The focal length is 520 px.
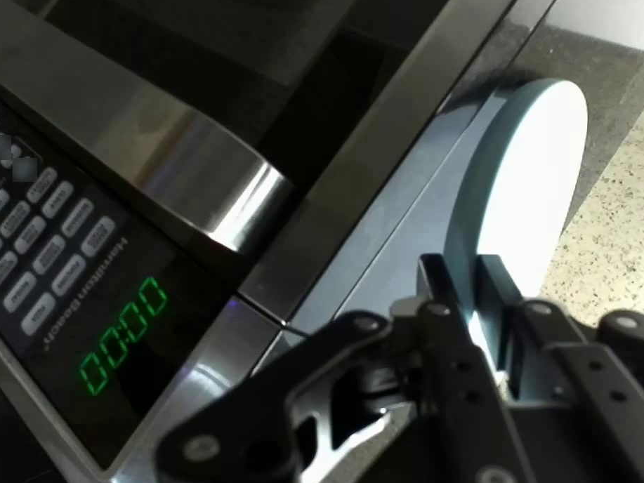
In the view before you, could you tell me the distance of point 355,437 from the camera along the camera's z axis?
0.119 meters

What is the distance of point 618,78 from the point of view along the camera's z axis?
32.7 cm

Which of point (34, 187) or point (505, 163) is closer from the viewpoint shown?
point (505, 163)

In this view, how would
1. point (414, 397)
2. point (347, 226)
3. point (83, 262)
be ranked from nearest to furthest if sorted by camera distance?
1. point (414, 397)
2. point (347, 226)
3. point (83, 262)

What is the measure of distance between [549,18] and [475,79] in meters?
0.057

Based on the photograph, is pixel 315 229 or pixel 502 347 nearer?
pixel 502 347

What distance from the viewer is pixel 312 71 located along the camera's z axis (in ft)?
0.674

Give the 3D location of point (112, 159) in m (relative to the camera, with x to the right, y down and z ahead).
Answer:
(-0.066, -0.026, 0.170)

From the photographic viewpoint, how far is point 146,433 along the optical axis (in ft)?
0.577

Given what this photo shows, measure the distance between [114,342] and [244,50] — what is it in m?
0.130

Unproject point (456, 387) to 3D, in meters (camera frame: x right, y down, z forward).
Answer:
(0.024, 0.026, 0.090)

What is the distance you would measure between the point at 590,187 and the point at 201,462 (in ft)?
1.488

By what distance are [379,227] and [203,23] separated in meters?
0.137

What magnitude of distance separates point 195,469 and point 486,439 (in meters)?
0.045

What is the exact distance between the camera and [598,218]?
48.0 cm

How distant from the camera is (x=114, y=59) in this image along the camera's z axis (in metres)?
0.260

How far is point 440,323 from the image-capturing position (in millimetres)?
120

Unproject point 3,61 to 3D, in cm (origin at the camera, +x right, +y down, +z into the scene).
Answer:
(-12.5, -7.1, 21.6)

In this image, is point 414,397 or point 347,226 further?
point 347,226

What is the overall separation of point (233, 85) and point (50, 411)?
0.143 metres

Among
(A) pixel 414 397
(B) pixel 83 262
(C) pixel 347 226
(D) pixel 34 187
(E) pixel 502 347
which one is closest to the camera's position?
(A) pixel 414 397

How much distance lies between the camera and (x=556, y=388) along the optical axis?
3.94 inches

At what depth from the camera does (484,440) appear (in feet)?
0.245
